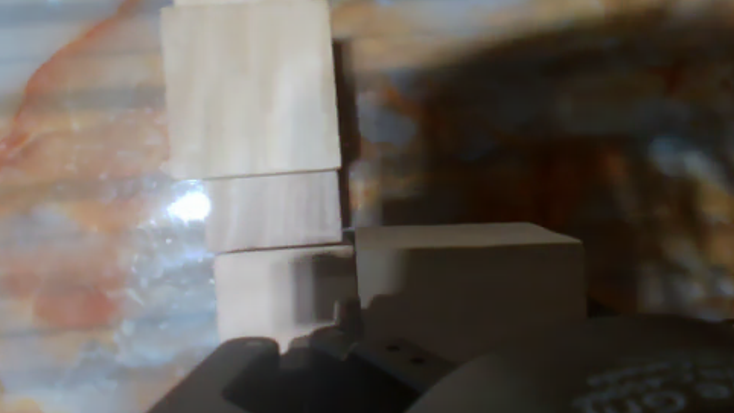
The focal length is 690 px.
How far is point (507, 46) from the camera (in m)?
0.363
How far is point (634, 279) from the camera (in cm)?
36.2
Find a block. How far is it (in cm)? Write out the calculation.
Pixel: (250, 80)
Edges: (245, 5), (254, 174)
Apparent size = √((254 − 245)² + (174 − 5)²) = 169 px
Physical size ≈ 5.9 cm
Depth = focal length × physical size ÷ apparent size = 690 × 5.9 ÷ 169 = 24.1 cm
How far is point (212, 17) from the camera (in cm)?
23.8
